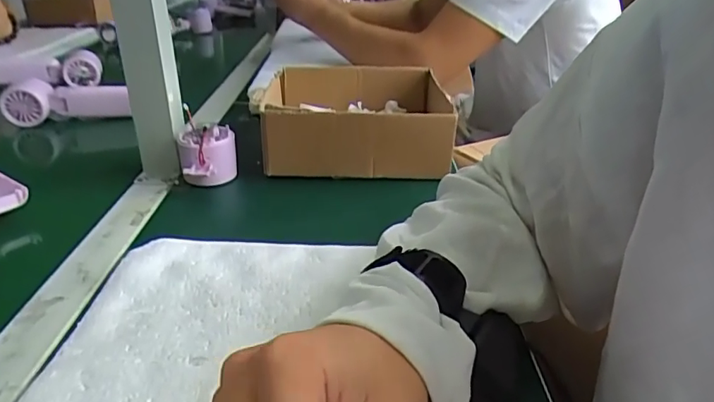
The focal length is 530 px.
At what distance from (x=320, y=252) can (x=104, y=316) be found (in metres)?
0.157

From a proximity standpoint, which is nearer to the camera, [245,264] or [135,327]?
[135,327]

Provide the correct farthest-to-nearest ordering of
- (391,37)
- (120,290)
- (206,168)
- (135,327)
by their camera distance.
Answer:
(391,37) > (206,168) > (120,290) > (135,327)

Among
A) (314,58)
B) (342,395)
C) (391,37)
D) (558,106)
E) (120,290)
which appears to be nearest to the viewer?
(342,395)

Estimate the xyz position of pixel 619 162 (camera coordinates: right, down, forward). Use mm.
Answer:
(113, -17, 230)

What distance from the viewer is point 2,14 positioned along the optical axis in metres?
0.971

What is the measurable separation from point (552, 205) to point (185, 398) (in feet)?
0.752

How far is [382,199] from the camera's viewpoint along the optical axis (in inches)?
21.70

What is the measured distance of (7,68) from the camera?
0.796 metres

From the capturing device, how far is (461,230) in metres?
0.321

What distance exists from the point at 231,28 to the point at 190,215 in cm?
101.5

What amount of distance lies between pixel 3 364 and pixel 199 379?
0.126 m

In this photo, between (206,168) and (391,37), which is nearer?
(206,168)

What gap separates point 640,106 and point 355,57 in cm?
68.8

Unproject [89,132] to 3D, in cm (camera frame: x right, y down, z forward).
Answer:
(-36.0, -9.3, 71.9)

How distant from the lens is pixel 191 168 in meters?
0.522

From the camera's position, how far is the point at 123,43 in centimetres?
50.0

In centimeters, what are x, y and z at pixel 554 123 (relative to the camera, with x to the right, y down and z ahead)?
(10.8, -4.3, 29.2)

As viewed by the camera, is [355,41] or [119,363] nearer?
[119,363]

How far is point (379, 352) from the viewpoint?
219 millimetres

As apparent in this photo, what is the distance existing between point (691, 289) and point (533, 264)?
127 mm

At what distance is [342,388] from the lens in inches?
7.69

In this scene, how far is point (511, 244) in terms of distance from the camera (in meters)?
0.327
